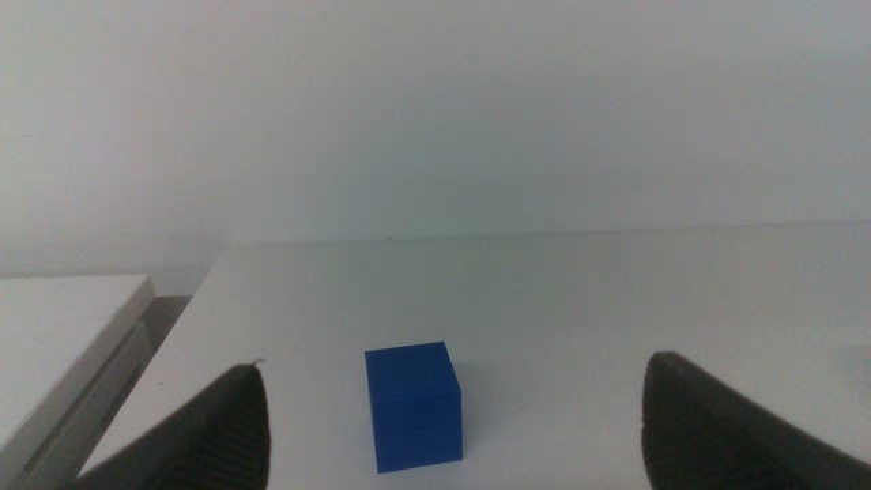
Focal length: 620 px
**Question:** Forward distance along the approach axis, fingertips to the blue cube located at 410,372 in mm?
**Answer:** 198mm

**Question:** Please report the left/right offset of the blue cube located at 410,372 from the gripper. I need it in mm.
**Answer:** left: 17mm

